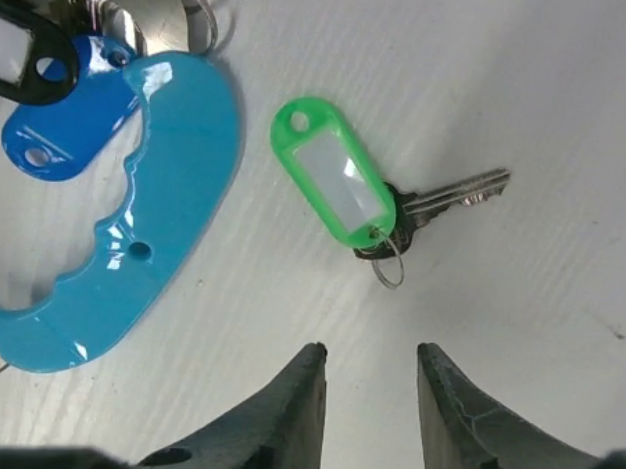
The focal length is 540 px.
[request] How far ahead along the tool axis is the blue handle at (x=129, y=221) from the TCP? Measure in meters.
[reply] 0.036 meters
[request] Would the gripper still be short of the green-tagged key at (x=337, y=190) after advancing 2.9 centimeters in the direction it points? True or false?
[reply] true
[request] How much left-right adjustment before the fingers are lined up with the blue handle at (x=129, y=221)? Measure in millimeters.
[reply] left 72 millimeters
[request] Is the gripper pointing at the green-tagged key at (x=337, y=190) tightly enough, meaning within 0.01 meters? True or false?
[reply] false
